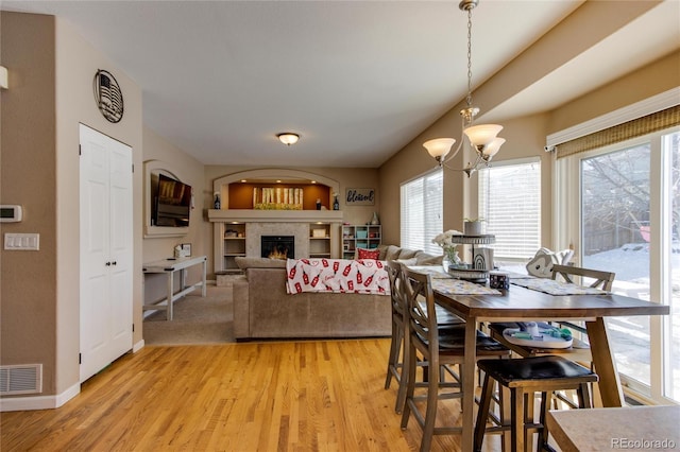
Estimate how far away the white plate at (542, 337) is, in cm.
174.6
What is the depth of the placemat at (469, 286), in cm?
192.4
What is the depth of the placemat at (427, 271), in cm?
251.8
